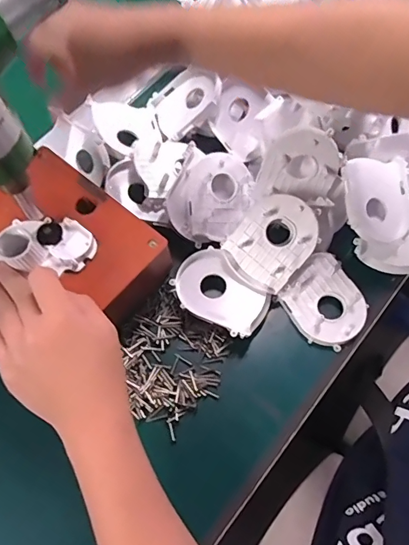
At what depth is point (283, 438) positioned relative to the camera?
363 mm

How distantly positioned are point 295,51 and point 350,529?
0.33m

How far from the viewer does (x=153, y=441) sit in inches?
14.16

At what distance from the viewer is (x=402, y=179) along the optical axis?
1.372 ft

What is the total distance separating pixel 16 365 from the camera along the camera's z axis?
11.60 inches

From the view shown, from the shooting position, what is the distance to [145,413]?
1.215 feet

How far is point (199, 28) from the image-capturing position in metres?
0.30

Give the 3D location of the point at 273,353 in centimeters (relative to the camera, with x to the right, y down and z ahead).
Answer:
(6.1, 7.2, 38.9)

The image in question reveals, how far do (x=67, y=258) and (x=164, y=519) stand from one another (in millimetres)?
201

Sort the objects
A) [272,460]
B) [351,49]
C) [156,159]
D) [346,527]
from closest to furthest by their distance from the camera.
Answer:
[351,49]
[346,527]
[272,460]
[156,159]

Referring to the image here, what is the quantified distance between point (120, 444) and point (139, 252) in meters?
0.14

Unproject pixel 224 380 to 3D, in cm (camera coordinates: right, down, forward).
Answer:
(1.7, 9.4, 38.1)

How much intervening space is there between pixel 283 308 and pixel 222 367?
0.256 ft

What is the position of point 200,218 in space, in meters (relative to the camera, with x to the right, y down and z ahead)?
(-0.003, -0.049, 0.412)

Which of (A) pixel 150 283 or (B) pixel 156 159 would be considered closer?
(A) pixel 150 283

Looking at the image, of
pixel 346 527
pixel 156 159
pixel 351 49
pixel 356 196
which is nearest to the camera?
pixel 351 49

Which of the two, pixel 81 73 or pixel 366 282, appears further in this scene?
pixel 366 282

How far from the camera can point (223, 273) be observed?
401 millimetres

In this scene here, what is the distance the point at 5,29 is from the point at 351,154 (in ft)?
1.02

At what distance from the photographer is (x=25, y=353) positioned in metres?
0.29

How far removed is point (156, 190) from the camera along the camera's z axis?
0.42 meters

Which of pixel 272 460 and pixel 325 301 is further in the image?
pixel 325 301

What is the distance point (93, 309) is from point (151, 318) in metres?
0.09
